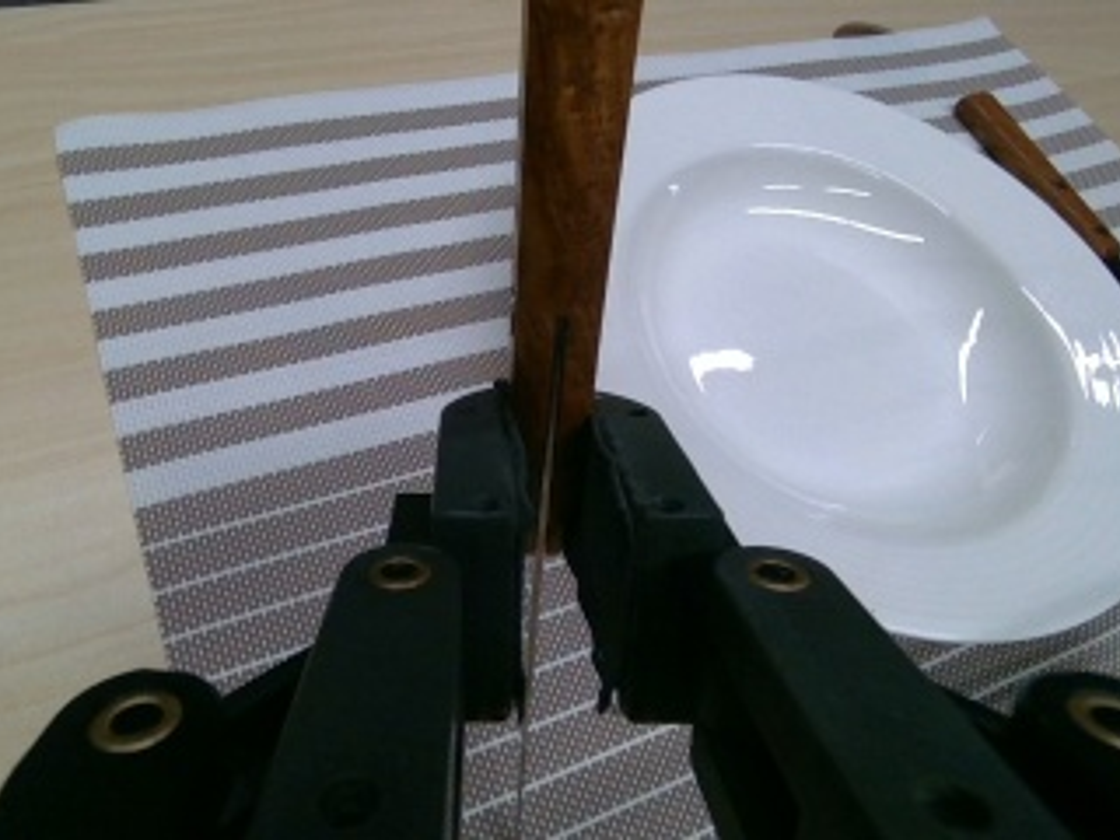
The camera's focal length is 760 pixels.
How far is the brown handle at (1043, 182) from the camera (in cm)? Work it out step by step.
Physical size ≈ 9.5 cm
Edges: (968, 97), (1109, 257)
Apparent size = √((1109 - 968)² + (257 - 97)²) = 213 px
Depth = focal length × physical size / apparent size = 760 × 9.5 / 213 = 33.9 cm
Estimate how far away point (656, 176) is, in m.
0.260
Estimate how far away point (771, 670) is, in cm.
6.0
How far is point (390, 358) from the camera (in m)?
0.242
